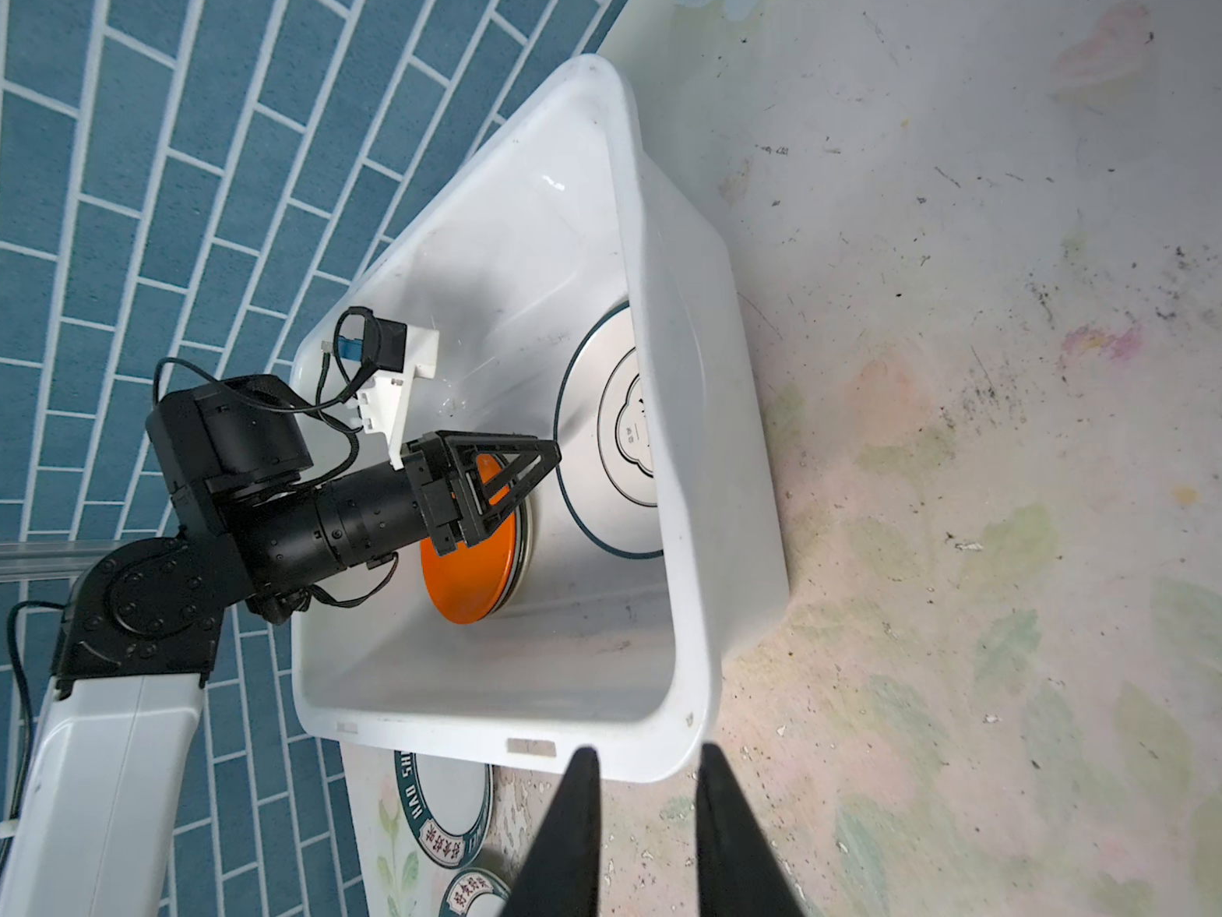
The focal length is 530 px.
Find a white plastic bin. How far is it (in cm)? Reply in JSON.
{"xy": [561, 230], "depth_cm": 36.6}
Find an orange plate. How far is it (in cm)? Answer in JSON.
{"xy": [467, 577], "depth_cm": 48.5}
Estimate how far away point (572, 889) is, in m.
0.064
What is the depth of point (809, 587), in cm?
31.8
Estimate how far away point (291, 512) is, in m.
0.315
